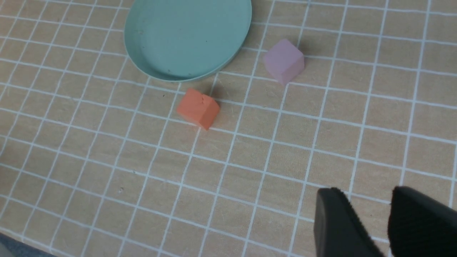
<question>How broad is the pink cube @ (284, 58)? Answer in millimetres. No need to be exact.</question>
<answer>44</answer>
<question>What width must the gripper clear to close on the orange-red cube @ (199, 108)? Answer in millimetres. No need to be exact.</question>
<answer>47</answer>
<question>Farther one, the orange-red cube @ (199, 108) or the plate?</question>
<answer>plate</answer>
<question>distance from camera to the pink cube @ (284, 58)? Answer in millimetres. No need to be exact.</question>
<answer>383</answer>
